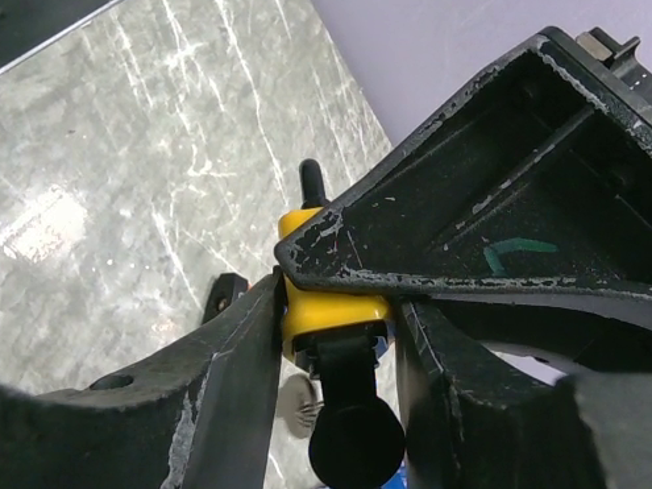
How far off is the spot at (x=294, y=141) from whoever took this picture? 0.488 m
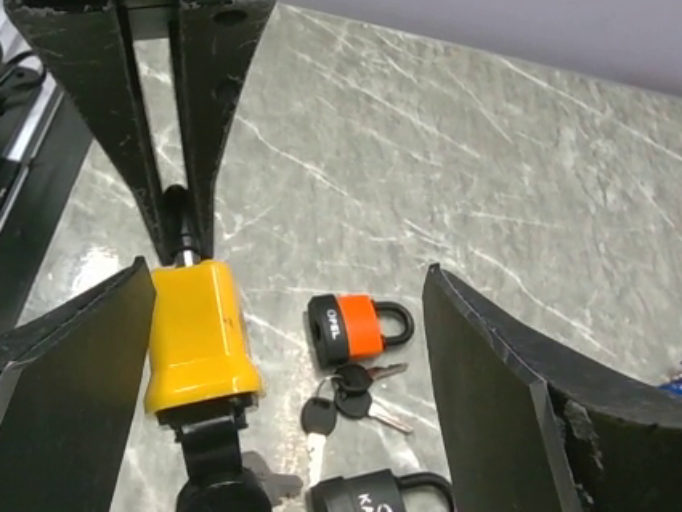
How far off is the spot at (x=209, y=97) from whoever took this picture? 0.167 m
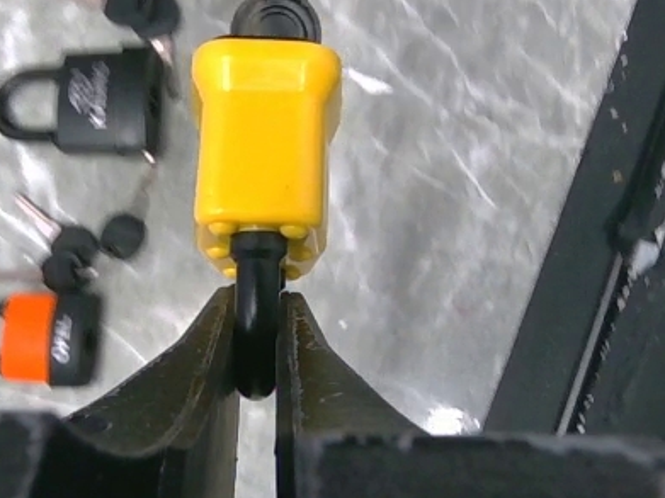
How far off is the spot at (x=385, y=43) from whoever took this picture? 0.356 m
